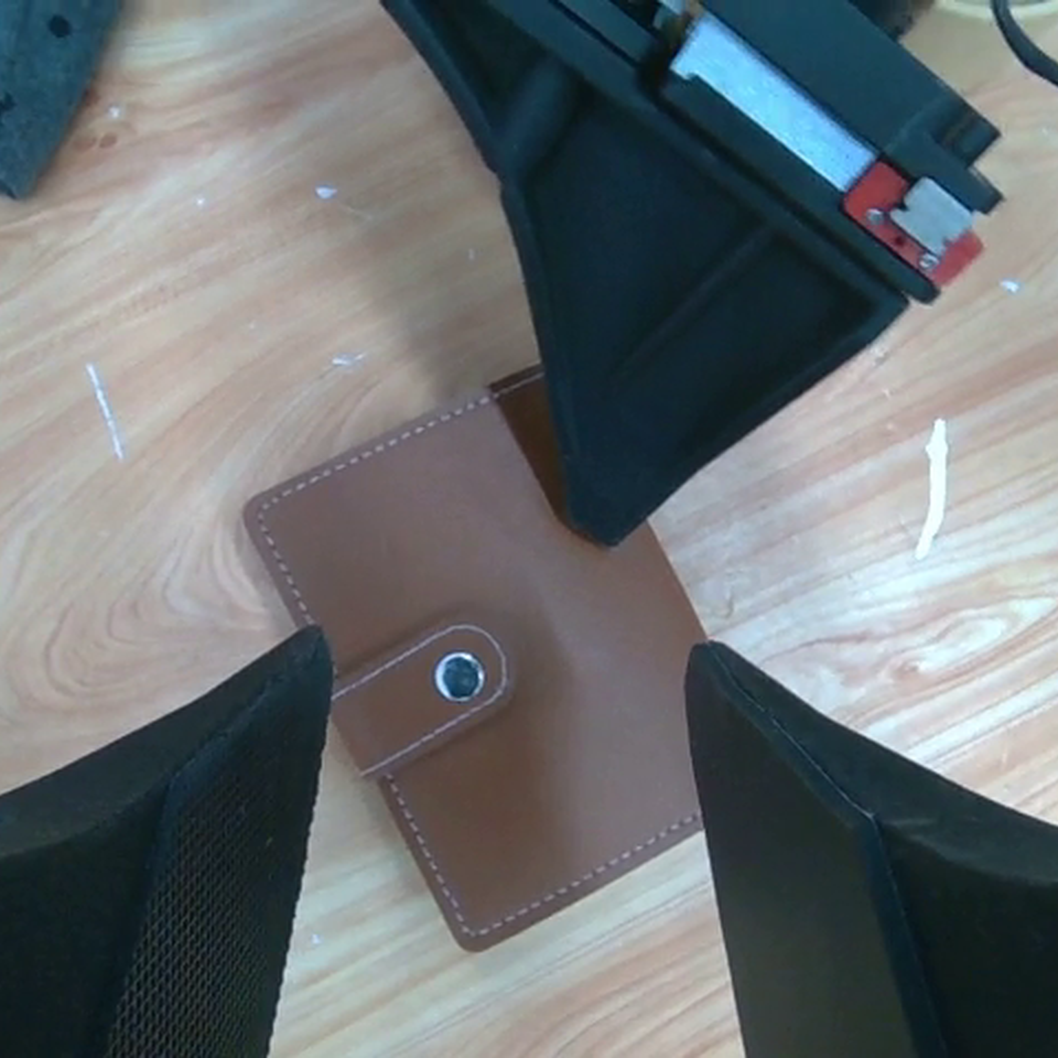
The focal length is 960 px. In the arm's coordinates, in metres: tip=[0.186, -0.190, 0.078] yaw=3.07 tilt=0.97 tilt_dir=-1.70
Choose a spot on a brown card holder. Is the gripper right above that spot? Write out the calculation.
Brown card holder: at (512, 629)
Spot straight below the gripper: (490, 649)
Offset right in the picture ≈ 0.005 m
Offset up in the picture ≈ 0.004 m
Picture right, in the arm's axes = (cos(yaw), sin(yaw)) = (cos(3.07), sin(3.07)) = (-0.997, 0.072)
Picture up, in the arm's axes = (-sin(yaw), cos(yaw)) = (-0.072, -0.997)
Move = offset right * picture right + offset up * picture up = 0.005 * (-0.997, 0.072) + 0.004 * (-0.072, -0.997) = (-0.005, -0.004) m
New position = tip + move = (0.186, -0.190) + (-0.005, -0.004) = (0.181, -0.194) m
Length of the move = sqrt((-0.005)^2 + (-0.004)^2) = 0.006 m
Lined up (within 0.02 m)? 0.006 < 0.02, so yes
